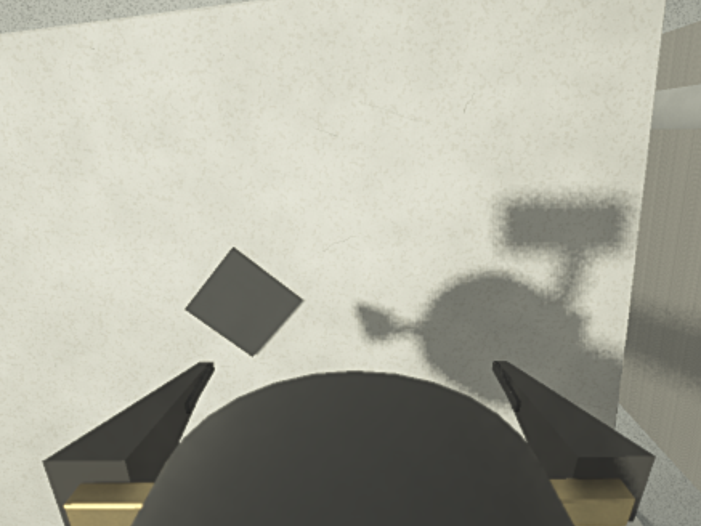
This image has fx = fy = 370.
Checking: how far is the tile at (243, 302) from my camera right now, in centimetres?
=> Close to 26.5 centimetres.
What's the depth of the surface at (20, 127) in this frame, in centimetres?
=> It's roughly 23.9 centimetres from the lens.
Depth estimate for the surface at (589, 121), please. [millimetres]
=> Around 217 millimetres.
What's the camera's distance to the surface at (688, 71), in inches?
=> It's roughly 17.7 inches from the lens.
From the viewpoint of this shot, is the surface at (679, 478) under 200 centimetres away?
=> yes
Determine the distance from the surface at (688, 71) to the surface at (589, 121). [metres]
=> 0.402 metres or so.
